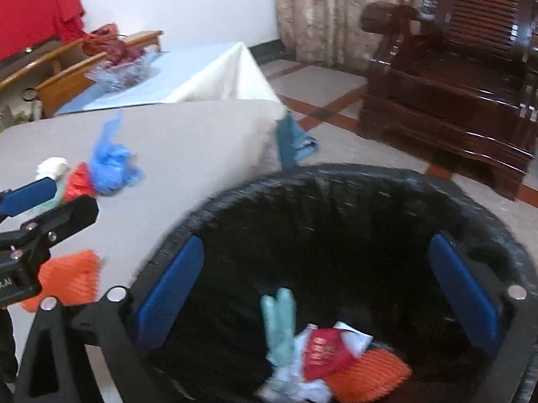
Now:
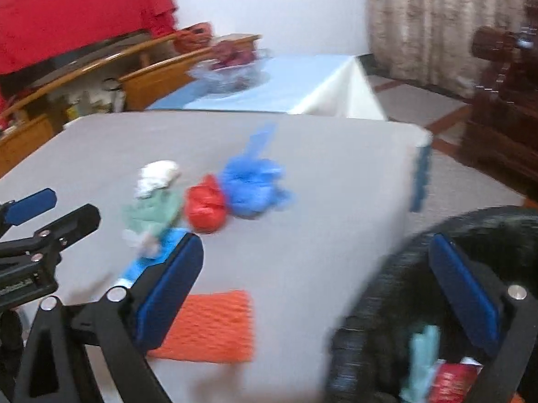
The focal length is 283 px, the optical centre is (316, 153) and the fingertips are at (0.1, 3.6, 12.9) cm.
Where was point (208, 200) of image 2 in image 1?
[77, 183]
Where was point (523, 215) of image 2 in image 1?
[338, 171]
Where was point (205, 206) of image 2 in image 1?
[75, 188]
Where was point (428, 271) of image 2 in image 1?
[233, 228]
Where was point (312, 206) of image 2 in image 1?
[157, 181]
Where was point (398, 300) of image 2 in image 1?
[209, 254]
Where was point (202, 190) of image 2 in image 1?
[74, 175]
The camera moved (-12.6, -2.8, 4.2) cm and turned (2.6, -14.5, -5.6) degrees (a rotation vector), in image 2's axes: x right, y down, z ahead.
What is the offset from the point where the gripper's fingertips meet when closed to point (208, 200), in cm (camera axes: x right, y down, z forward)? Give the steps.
Same point in image 1: (77, 183)
Lens distortion: too large to triangulate
Depth by eye: about 30.9 cm
Right of the camera: about -12.6 cm
Down from the camera: about 5.4 cm
From the fingertips = (right, down, depth) - fingertips = (-12.6, 5.4, 30.9) - (0.1, 3.6, 12.9) = (-12.7, 1.8, 18.0) cm
Would the fingertips close on that exact spot? no
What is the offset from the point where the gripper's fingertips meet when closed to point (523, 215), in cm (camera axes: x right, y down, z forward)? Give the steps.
Same point in image 1: (338, 171)
Lens distortion: too large to triangulate
Depth by eye: about 23.3 cm
Right of the camera: about 21.6 cm
Down from the camera: about 6.5 cm
From the fingertips = (right, down, depth) - fingertips = (21.6, 6.5, 23.3) - (0.1, 3.6, 12.9) = (21.5, 2.9, 10.4) cm
Would the fingertips close on that exact spot? no
